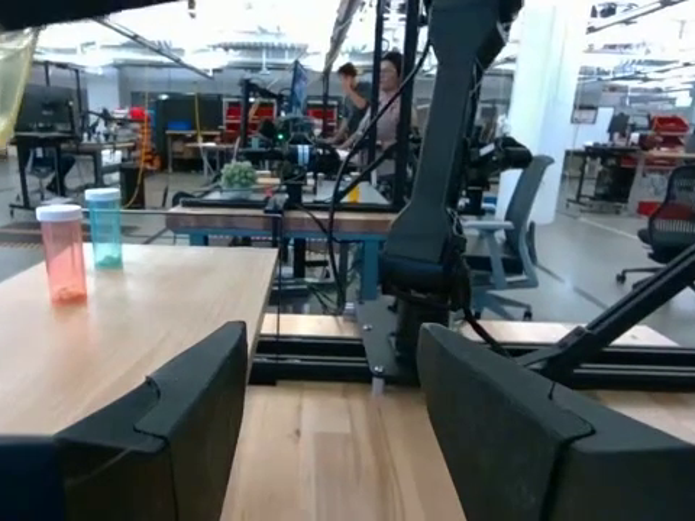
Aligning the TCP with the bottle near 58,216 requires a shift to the left.
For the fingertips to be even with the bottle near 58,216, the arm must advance 0.182 m.
